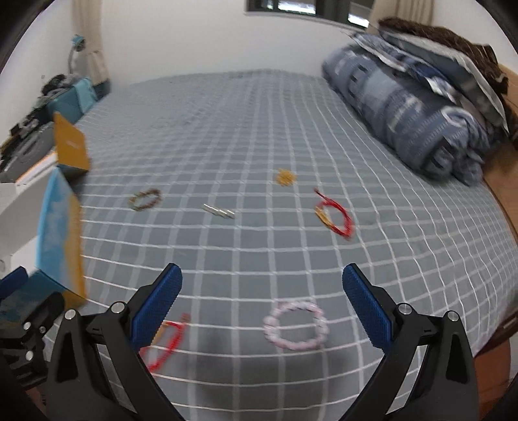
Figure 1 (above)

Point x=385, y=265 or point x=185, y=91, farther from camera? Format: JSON {"answer": "point x=185, y=91"}
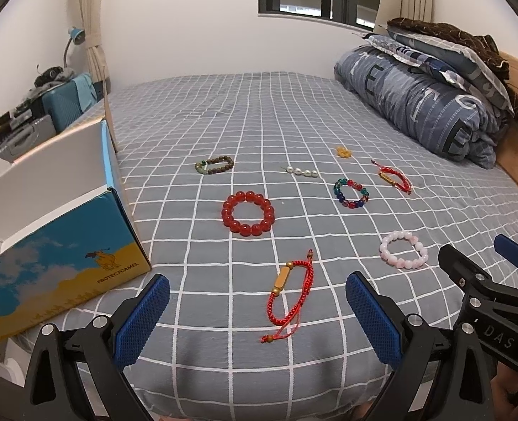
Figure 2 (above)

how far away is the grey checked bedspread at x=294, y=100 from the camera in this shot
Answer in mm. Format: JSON {"answer_mm": 824}
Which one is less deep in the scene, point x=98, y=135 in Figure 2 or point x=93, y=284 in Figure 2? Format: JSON {"answer": "point x=93, y=284 in Figure 2"}
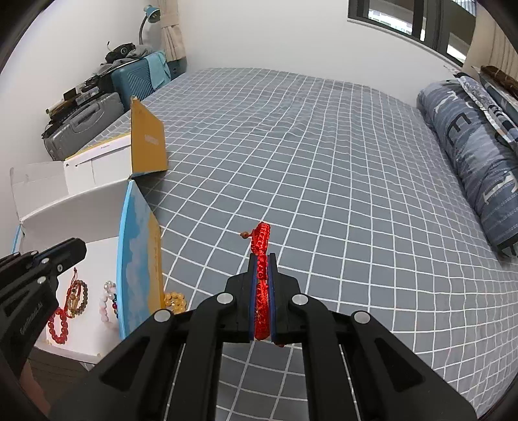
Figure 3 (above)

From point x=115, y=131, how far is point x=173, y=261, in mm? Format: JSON {"answer_mm": 691}
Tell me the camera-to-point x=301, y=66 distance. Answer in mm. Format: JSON {"answer_mm": 841}
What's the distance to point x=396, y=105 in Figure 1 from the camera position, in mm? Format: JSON {"answer_mm": 429}
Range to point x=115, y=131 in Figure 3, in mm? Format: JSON {"answer_mm": 594}
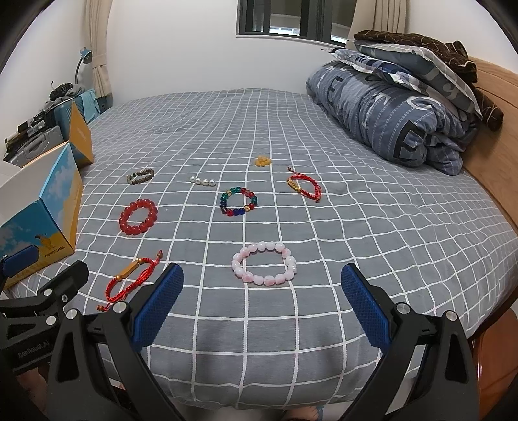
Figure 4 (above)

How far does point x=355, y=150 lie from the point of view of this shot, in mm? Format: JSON {"answer_mm": 568}
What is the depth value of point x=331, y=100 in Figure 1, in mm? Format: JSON {"answer_mm": 776}
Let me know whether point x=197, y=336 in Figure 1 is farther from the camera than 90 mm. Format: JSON {"answer": true}
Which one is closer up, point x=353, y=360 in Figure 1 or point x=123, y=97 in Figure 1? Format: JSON {"answer": "point x=353, y=360 in Figure 1"}
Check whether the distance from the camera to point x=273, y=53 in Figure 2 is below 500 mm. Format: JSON {"answer": false}
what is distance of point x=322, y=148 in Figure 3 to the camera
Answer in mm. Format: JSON {"answer_mm": 513}
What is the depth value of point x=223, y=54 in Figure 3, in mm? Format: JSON {"answer_mm": 884}
